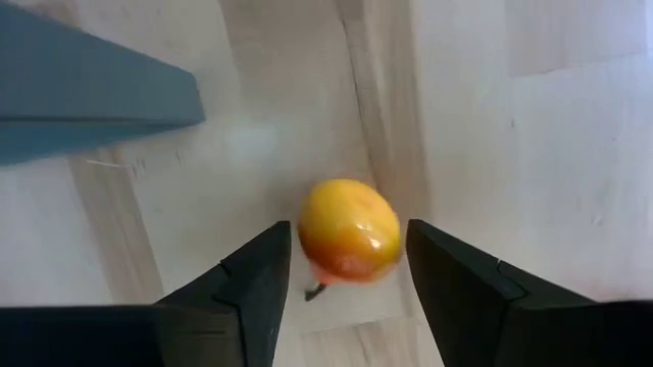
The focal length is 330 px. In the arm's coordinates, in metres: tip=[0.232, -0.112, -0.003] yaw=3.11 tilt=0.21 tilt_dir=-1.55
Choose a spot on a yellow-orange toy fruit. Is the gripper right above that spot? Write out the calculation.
Yellow-orange toy fruit: pixel (350, 229)
Where the gripper would land: (357, 237)
Offset right in the image: about -0.003 m
Offset up in the image: about 0.008 m
Image right, in the arm's axes = (cos(yaw), sin(yaw)) = (cos(3.11), sin(3.11)) = (-1.000, 0.032)
Image up, in the arm's axes = (-sin(yaw), cos(yaw)) = (-0.032, -1.000)
Move = offset right * image right + offset up * image up = -0.003 * (-1.000, 0.032) + 0.008 * (-0.032, -1.000) = (0.003, -0.008) m
New position = tip + move = (0.232, -0.112) + (0.003, -0.008) = (0.235, -0.120) m
Distance to move = sqrt(0.003^2 + (-0.008)^2) = 0.009 m
Lined up (within 0.02 m)? 0.009 < 0.02, so yes
